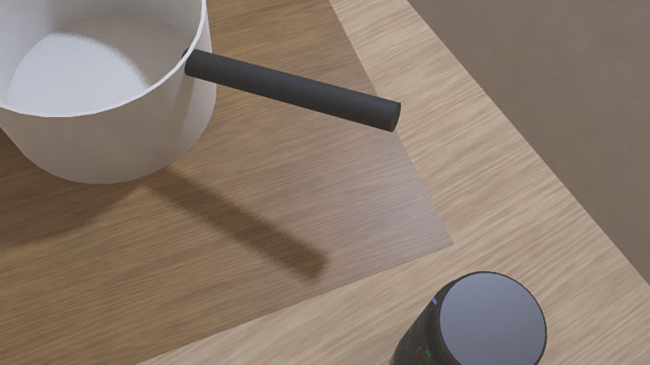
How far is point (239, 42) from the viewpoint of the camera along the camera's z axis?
0.63 meters

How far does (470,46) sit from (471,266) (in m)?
0.55

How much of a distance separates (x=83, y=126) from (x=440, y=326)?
0.29 m

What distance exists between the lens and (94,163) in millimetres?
512

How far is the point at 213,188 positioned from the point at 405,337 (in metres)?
0.22

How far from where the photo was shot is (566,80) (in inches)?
32.98

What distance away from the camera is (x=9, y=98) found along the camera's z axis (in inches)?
22.73

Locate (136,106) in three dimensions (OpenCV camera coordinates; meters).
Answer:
(-0.140, -0.057, 0.463)

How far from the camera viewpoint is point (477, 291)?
0.37m

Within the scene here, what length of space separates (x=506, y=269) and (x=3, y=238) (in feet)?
1.40

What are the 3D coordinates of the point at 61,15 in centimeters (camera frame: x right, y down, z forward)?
(-25.6, -16.3, 60.6)

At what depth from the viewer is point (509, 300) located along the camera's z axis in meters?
0.37

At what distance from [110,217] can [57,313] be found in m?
0.09

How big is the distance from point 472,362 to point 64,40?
48.9 cm

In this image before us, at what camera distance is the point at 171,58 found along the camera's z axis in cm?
60.8

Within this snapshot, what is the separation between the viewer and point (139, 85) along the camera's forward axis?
592 millimetres

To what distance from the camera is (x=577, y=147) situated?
0.88 metres

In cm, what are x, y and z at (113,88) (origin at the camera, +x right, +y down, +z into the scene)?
(-20.0, -8.9, 58.9)
